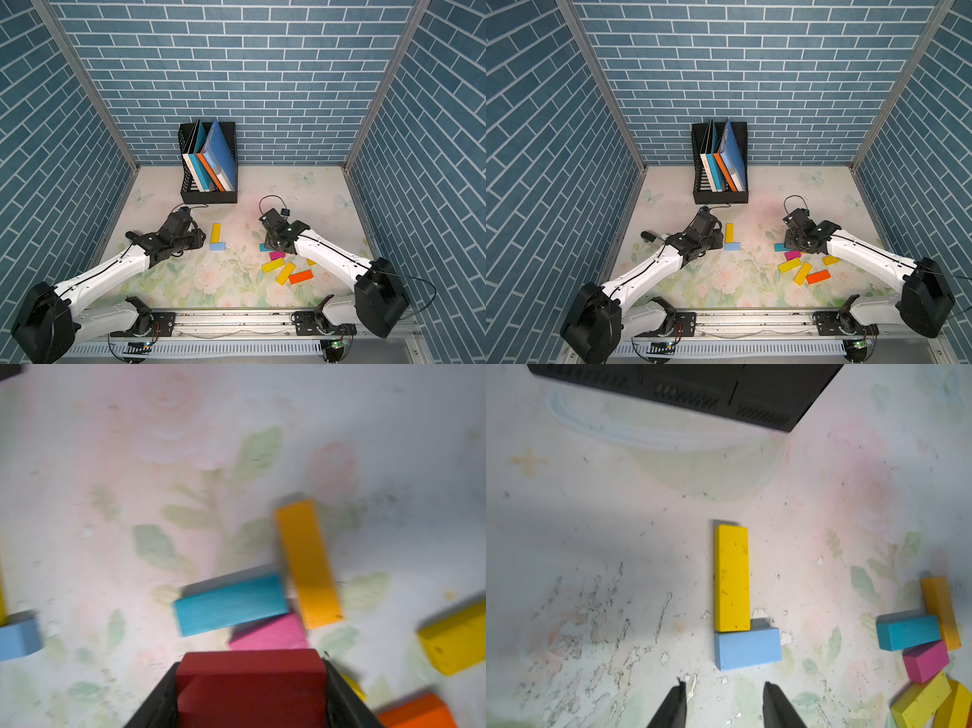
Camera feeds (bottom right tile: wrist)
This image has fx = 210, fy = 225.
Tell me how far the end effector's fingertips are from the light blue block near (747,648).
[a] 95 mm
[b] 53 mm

a

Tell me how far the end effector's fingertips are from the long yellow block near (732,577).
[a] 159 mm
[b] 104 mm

b

